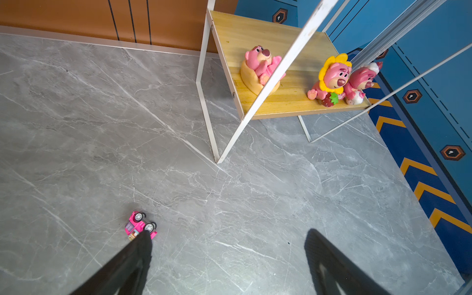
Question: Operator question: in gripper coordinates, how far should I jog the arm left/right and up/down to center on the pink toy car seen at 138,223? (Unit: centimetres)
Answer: 13.2 cm left, 11.8 cm down

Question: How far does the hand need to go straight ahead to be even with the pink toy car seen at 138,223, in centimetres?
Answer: 10.8 cm

